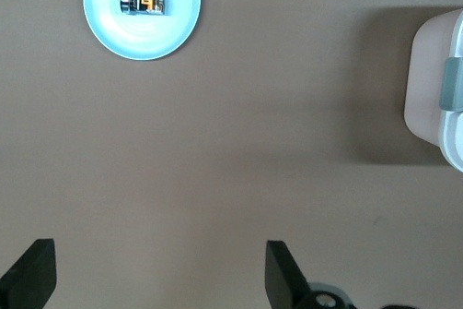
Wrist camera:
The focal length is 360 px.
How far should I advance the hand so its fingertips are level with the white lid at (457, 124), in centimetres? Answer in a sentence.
The along-axis distance from the fingertips to the white lid at (457, 124) works out to 27.8 centimetres.
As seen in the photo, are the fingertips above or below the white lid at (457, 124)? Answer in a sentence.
The fingertips appear below the white lid at (457, 124) in the photo.
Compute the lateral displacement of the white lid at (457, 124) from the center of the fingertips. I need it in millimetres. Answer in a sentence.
Lining my fingers up with the white lid at (457, 124) takes a sideways move of 349 millimetres to the right.
